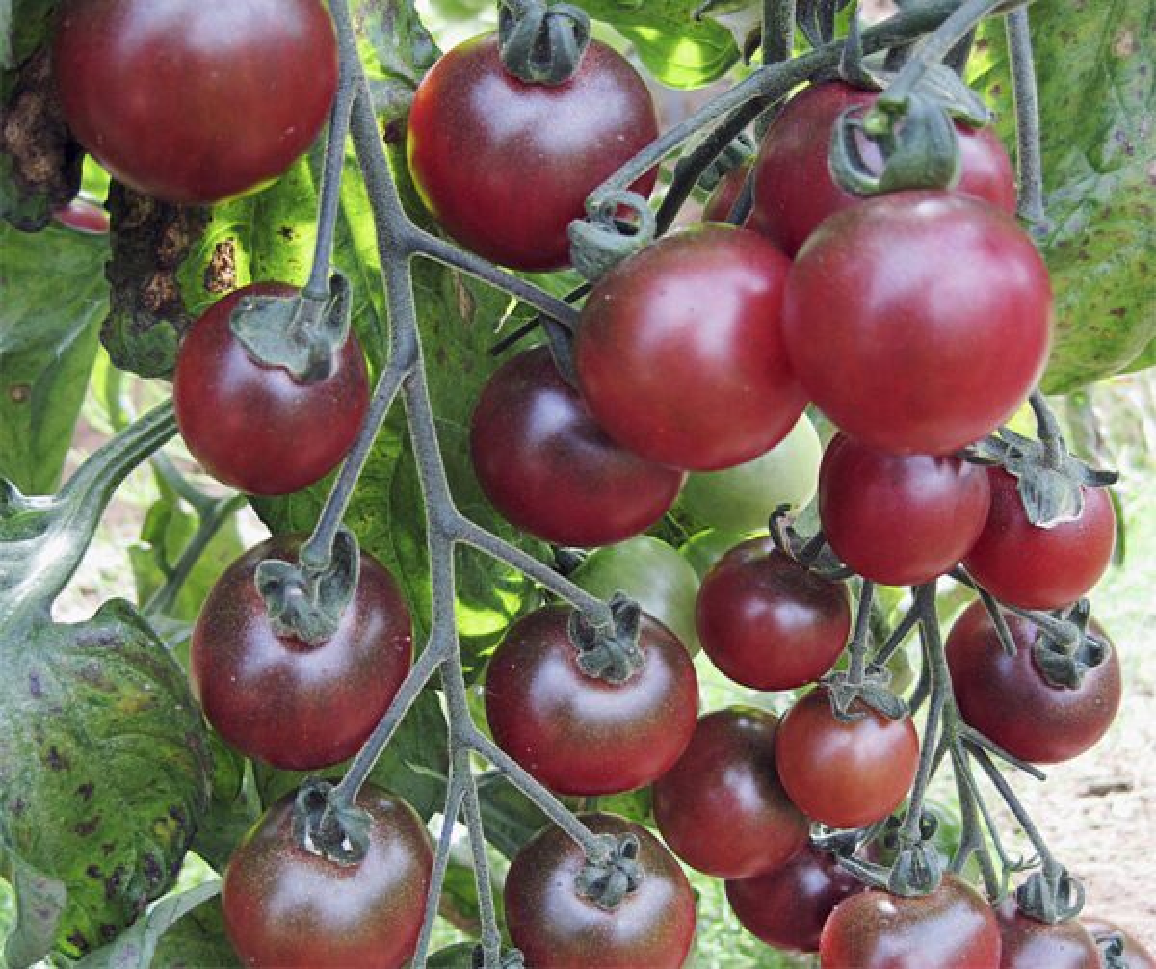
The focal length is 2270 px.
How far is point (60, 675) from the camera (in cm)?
36.0
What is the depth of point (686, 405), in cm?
28.6
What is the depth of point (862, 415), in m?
0.274
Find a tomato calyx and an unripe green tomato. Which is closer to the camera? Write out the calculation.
Tomato calyx: at (295, 330), depth ≈ 30.5 cm
Unripe green tomato: at (758, 484), depth ≈ 43.8 cm
Compare the depths: 30.5 < 43.8
Answer: tomato calyx
